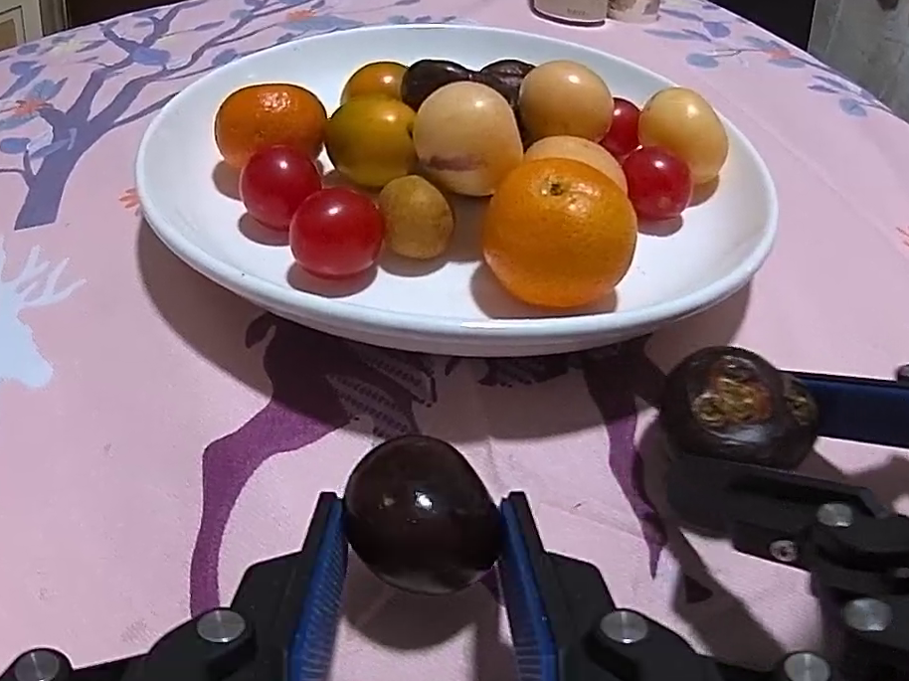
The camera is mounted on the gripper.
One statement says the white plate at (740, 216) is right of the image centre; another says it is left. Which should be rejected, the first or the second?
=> the second
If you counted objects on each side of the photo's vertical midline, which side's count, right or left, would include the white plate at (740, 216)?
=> right
